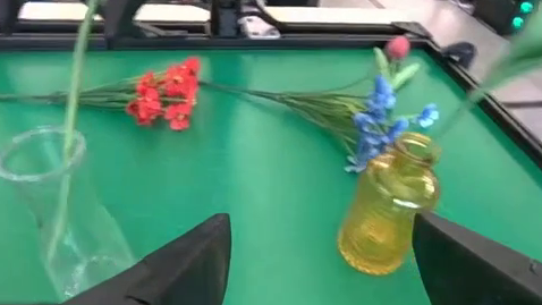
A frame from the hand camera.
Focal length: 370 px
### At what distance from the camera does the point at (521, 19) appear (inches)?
Somewhere near 108 in.

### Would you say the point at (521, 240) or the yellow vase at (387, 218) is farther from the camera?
The point at (521, 240), it's more distant.

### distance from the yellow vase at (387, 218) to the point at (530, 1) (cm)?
They're about 321 cm apart.

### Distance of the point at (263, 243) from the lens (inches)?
The camera is 13 in from the point at (263, 243).

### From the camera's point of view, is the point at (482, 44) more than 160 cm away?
yep

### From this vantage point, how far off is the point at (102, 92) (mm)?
Maybe 467 mm.

